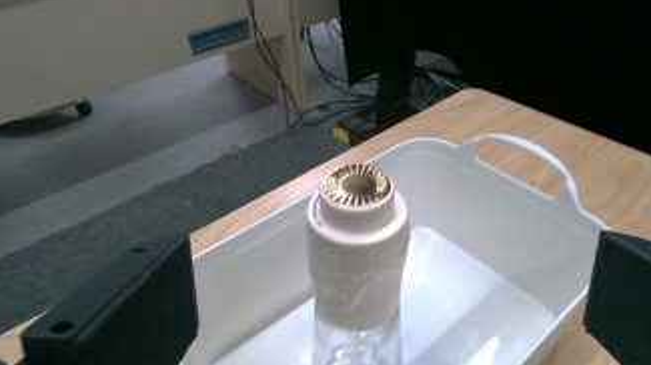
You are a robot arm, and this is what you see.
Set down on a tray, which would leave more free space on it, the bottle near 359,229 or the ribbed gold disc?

The ribbed gold disc.

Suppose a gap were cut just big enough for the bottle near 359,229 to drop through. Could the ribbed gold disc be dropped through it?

Yes.

